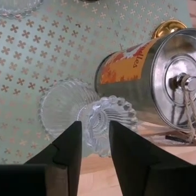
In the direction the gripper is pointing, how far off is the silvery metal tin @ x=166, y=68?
about 25 millimetres

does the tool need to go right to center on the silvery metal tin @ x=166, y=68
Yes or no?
yes

